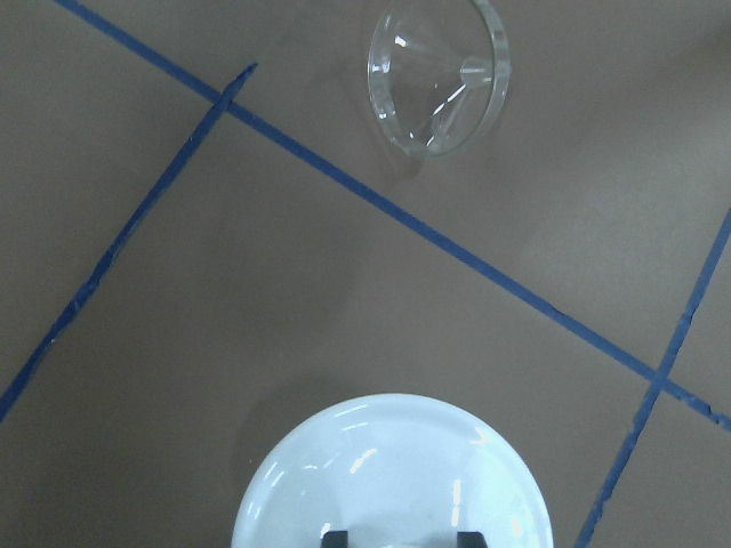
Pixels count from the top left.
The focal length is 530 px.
depth from camera for the spot at pixel <643, 90>
[centimeters]
Answer: 45.1 cm
distance from the spot at pixel <440, 330> to the spot at pixel <412, 277>? [centimeters]
Answer: 4.5 cm
camera to the spot at pixel <492, 186> distance pls
[centimeters]
Answer: 42.2 cm
how far away is the spot at pixel <498, 324> from the camera in this shot
[centimeters]
Answer: 40.5 cm
Give the depth of the spot at pixel <412, 277> relative to the camera. [centimeters]
Answer: 40.4 cm
Find the distance between the spot at pixel <727, 327> and the camera. [centimeters]
Answer: 42.4 cm
What distance is there between the spot at pixel <418, 308> and the spot at pixel <498, 324>? [centimeters]
Answer: 6.3 cm
